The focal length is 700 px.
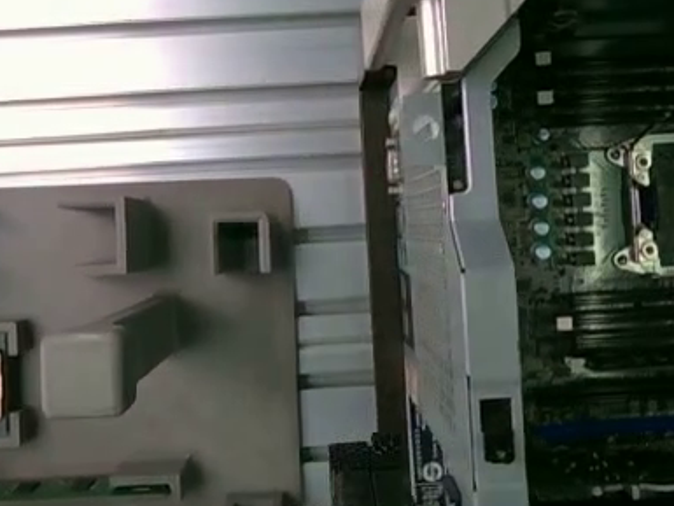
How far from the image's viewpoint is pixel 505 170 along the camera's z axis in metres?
0.364

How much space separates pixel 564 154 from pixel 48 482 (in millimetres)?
324

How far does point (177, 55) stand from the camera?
0.376m

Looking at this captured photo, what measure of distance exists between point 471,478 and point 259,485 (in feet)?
0.621

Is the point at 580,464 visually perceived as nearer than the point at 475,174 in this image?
No

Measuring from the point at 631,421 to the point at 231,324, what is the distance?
0.215 m

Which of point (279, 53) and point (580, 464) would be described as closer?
point (580, 464)

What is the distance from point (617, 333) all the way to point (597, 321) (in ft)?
0.040

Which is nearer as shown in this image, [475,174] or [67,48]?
[475,174]

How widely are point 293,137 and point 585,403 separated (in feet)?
0.688

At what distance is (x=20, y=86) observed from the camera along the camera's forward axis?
374 millimetres

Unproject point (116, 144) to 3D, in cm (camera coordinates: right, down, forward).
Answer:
(-12.2, -6.0, 37.8)

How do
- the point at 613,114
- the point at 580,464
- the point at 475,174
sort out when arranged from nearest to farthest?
the point at 475,174
the point at 580,464
the point at 613,114

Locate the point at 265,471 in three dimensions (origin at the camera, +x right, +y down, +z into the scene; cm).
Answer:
(-3.9, 11.7, 38.2)

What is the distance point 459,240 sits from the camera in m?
0.224

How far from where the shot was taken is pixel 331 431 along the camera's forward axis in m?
0.388

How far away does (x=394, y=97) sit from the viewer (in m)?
0.346

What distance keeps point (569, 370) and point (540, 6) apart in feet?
0.602

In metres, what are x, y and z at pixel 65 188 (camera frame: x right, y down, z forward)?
(-0.147, -0.035, 0.371)

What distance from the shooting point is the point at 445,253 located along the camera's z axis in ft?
0.767

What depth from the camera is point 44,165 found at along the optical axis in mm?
376

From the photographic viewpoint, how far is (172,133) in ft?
1.244

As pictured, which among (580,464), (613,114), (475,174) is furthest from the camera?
(613,114)
